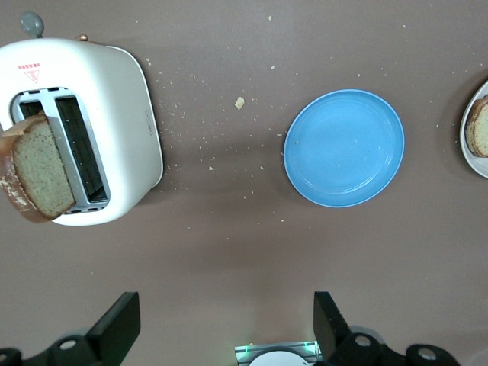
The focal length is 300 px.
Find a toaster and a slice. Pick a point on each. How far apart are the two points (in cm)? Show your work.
Toaster: at (88, 87), depth ≈ 32.3 cm
Slice: at (34, 182), depth ≈ 30.3 cm
Difference across the image ≈ 11.5 cm
Depth difference = 32.3 − 30.3 = 2.0 cm
Distance = √(difference across the image² + depth difference²) = √(11.5² + 2.0²) = 11.7 cm
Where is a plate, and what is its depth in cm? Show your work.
Pixel: (345, 142)
Edge pixels: (284, 148), (403, 148)
Apparent size = 403 − 284 = 119 px
Real size ≈ 19.6 cm
Depth = focal length × real size ÷ apparent size = 300 × 19.6 ÷ 119 = 49.4 cm
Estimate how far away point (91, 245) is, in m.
0.573
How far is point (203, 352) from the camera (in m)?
0.670
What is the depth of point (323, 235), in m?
0.564
